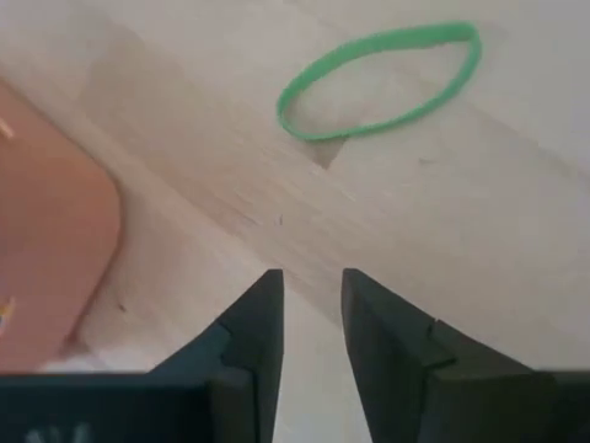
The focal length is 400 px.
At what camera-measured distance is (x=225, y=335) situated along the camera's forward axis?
0.219ft

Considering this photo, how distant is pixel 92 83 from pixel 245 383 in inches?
7.79

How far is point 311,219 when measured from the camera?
0.159m

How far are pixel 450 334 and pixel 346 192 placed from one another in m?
0.090

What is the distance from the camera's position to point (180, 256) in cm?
18.0

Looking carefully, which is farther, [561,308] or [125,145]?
[125,145]

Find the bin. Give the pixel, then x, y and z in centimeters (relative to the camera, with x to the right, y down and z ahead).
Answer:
(23, 246), at (-9.0, 0.8, 12.8)

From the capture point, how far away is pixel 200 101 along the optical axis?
0.174m

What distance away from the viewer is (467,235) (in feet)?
0.463

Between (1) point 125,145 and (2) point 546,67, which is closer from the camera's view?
(2) point 546,67

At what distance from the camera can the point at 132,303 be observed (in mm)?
190

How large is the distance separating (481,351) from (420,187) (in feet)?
0.291

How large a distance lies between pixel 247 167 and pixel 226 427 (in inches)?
5.47

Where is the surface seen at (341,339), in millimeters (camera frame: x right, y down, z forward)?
(18, 46, 157)

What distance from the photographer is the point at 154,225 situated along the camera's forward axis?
0.604ft

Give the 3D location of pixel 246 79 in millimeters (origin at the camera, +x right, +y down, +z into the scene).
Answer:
(-21, -60, 167)

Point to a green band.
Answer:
[381,76]

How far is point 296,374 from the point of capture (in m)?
0.163

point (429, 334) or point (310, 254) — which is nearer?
point (429, 334)
